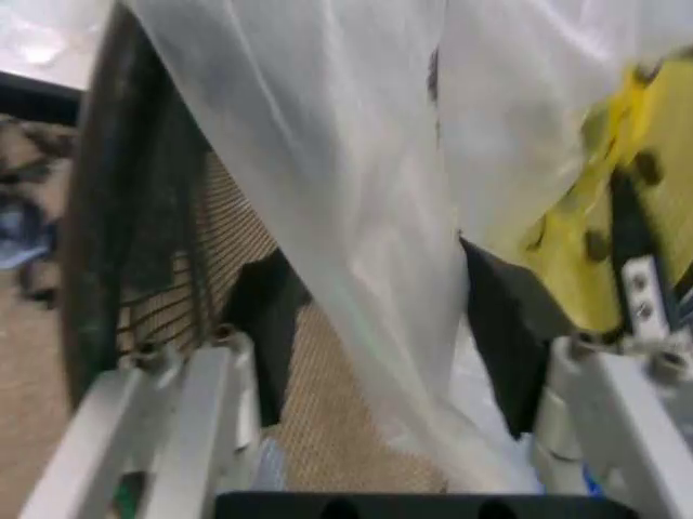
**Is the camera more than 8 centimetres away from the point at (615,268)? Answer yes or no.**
yes

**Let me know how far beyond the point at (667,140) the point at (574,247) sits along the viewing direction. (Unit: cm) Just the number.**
3.2

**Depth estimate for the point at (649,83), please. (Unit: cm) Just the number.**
14.4

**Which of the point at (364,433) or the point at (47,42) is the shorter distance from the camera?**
point at (47,42)

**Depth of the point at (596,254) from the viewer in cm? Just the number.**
18.0

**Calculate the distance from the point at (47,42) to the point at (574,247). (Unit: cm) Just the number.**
36.1

